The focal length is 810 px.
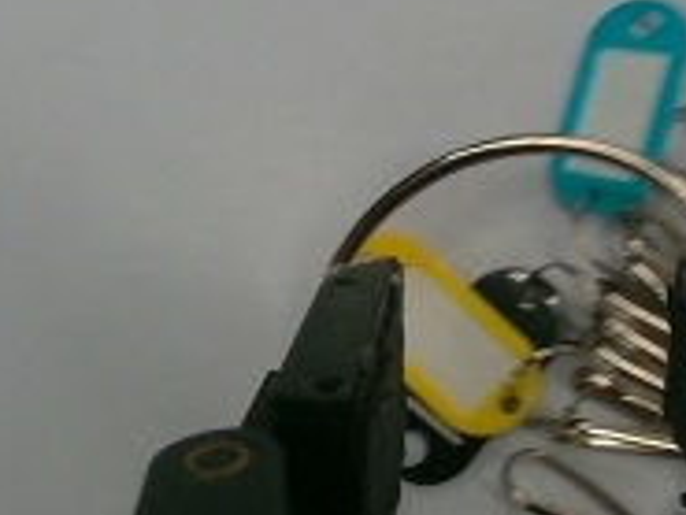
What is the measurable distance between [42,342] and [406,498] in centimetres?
8.1

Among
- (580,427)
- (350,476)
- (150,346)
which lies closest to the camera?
(350,476)

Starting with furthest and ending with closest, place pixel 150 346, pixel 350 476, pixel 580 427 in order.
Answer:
pixel 150 346 > pixel 580 427 > pixel 350 476

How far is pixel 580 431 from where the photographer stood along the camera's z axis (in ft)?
0.487

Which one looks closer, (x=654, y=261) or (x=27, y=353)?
(x=654, y=261)

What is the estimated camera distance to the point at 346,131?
0.174 metres

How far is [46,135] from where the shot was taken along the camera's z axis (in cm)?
18.5

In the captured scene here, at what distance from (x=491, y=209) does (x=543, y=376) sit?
3.7cm

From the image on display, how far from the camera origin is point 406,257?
161 mm

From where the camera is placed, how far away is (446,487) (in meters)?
0.155

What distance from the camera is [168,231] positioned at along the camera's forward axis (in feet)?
0.577

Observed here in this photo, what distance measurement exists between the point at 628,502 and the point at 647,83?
8.4 cm

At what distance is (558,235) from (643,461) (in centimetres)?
4.8

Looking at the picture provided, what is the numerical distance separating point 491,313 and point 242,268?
5.3 cm

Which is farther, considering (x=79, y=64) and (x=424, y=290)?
(x=79, y=64)

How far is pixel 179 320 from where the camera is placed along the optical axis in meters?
0.172

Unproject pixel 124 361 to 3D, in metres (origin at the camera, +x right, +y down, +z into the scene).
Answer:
(-0.043, 0.021, 0.172)

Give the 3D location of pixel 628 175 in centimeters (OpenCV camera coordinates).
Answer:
(5.7, -1.6, 15.4)

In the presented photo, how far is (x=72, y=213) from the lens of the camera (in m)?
0.180

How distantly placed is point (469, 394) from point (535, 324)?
0.019 metres

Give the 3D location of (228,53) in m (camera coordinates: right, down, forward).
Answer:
(-0.024, -0.044, 0.182)

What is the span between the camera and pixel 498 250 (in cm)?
16.3

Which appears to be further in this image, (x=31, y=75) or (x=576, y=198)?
(x=31, y=75)
